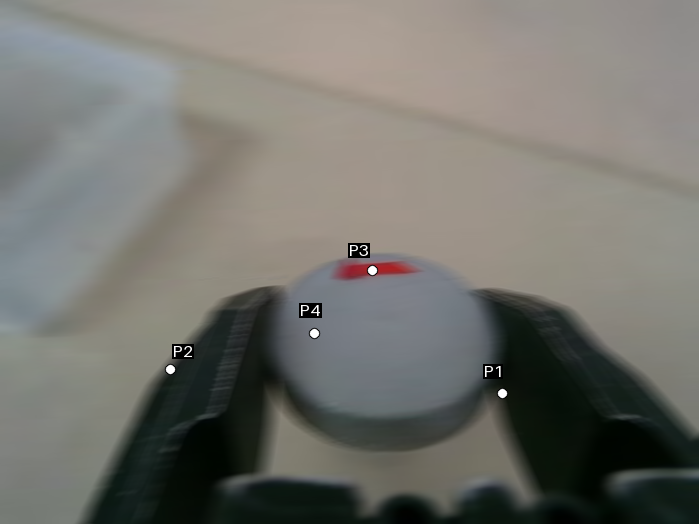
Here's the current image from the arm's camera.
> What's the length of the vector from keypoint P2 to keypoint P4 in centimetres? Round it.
About 3 centimetres, straight-line.
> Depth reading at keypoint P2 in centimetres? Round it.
Keypoint P2 sits about 7 centimetres away.
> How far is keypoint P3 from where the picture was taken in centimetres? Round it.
Looks like 10 centimetres.
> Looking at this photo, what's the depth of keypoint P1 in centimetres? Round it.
Depth: 8 centimetres.
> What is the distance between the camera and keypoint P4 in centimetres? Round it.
Around 8 centimetres.
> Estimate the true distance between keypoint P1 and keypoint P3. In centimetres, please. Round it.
Roughly 4 centimetres in a straight line.
